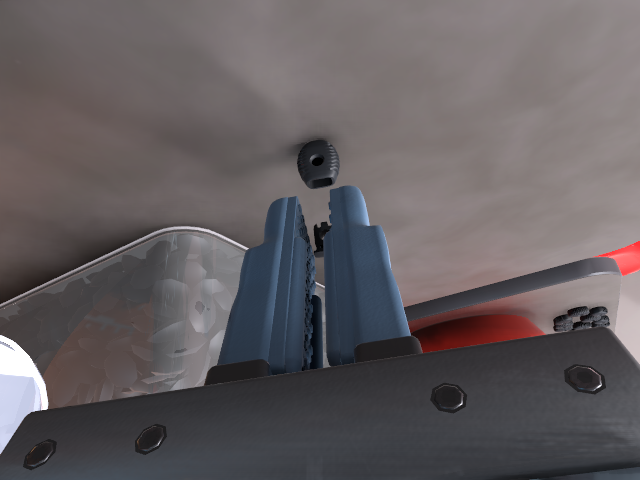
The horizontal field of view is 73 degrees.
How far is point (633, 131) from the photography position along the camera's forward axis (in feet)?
0.65

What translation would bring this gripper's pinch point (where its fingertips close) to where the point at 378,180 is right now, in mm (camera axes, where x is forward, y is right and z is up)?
(58, 28, 24)

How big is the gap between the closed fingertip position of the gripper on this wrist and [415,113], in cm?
6.2

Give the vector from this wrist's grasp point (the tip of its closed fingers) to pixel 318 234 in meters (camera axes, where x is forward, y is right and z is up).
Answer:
(0.007, -0.001, -0.003)

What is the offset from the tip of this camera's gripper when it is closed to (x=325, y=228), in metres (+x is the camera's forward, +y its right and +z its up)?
(0.007, 0.001, -0.001)

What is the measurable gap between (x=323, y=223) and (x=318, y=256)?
0.50 inches

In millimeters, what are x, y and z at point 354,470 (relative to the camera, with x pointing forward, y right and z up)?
(53, 4, -28)

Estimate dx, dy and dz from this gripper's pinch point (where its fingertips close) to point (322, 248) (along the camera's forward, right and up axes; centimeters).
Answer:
(0.4, 0.0, -0.8)

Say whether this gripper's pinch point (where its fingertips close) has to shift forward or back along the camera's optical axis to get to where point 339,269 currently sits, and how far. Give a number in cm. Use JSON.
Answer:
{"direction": "back", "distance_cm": 4.8}

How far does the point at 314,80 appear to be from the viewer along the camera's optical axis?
0.15 metres

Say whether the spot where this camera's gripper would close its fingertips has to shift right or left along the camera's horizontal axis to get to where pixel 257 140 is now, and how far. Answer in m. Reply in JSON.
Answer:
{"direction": "left", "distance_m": 0.026}

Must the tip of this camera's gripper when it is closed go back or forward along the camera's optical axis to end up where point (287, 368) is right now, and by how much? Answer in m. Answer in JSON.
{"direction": "back", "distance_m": 0.069}

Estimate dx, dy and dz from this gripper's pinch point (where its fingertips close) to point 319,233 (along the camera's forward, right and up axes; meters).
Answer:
(0.007, -0.001, -0.002)

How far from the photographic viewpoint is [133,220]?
8.68 inches

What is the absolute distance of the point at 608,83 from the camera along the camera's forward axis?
0.17 metres

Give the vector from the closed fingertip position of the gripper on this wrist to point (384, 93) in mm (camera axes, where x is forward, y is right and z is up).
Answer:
(7, 23, 50)

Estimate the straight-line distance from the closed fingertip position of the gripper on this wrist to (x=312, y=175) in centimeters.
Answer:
2.7

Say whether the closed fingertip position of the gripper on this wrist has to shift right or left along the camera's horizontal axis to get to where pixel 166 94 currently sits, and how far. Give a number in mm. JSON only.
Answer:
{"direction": "left", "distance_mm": 54}
